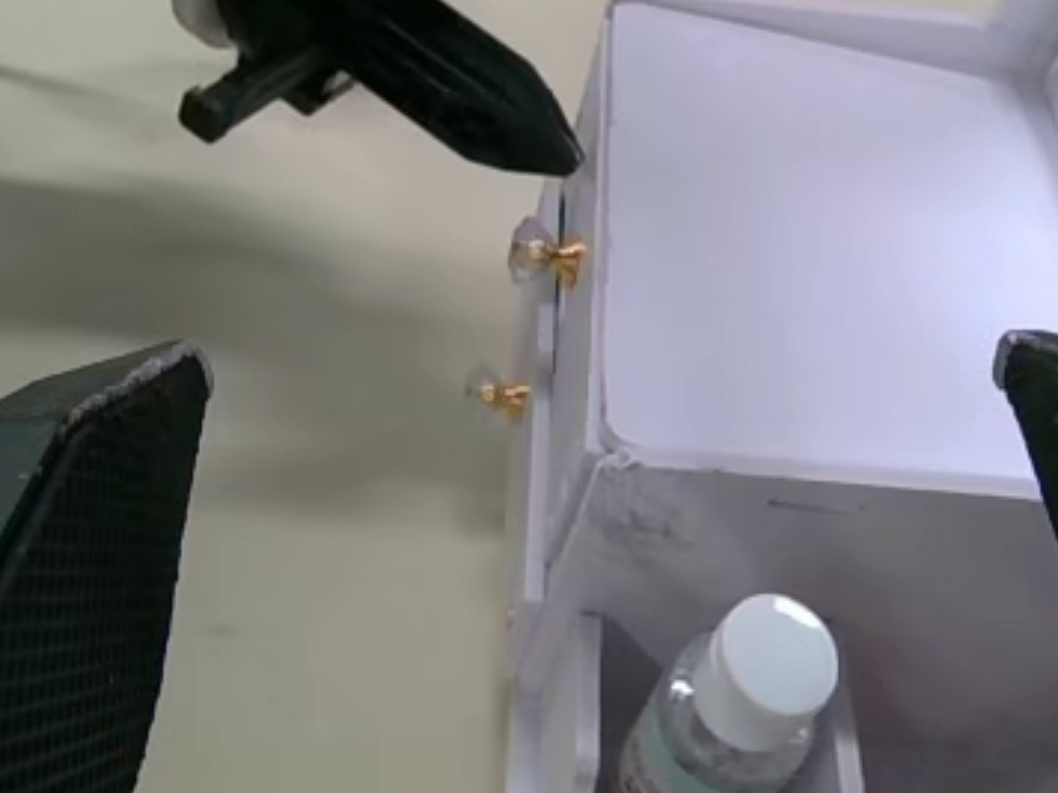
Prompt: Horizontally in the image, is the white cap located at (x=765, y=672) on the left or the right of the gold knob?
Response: right

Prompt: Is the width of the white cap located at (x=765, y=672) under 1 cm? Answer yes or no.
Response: no

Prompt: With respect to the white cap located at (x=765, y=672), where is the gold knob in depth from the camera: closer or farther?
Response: farther

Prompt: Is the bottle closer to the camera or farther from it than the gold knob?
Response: closer

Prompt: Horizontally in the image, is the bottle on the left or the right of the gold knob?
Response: right

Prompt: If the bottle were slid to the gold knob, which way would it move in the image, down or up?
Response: up

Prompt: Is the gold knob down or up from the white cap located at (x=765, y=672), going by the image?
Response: up

